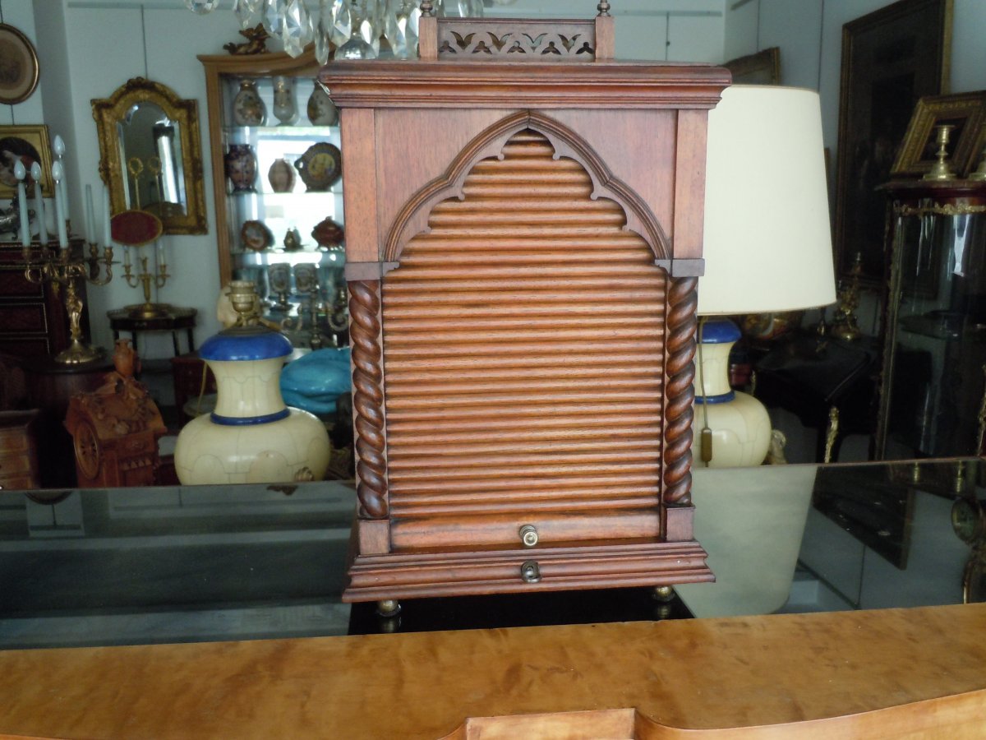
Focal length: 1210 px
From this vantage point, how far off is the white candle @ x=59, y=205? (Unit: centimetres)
317.0 centimetres

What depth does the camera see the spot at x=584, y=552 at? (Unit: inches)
48.7 inches

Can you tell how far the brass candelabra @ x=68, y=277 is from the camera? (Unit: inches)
127.2 inches

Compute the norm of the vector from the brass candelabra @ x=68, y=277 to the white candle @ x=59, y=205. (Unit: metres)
0.194 metres

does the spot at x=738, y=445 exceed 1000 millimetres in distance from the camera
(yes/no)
yes

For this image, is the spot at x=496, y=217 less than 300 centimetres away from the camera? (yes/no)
yes

